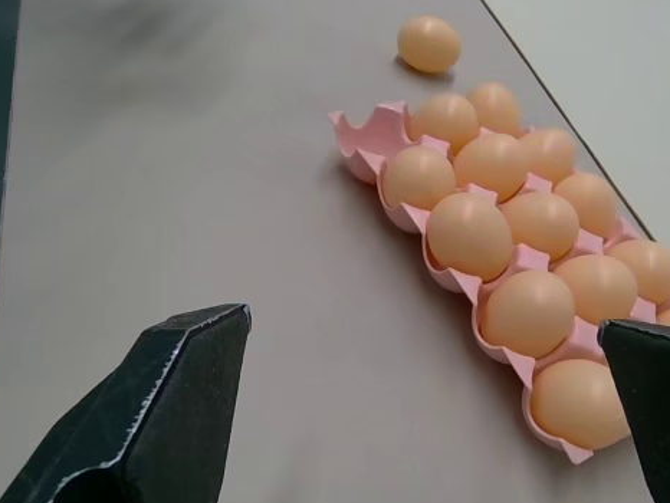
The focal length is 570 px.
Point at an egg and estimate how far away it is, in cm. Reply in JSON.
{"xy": [469, 236], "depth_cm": 26.8}
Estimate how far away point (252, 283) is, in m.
0.268
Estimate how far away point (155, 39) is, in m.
0.357
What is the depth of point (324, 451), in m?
0.226
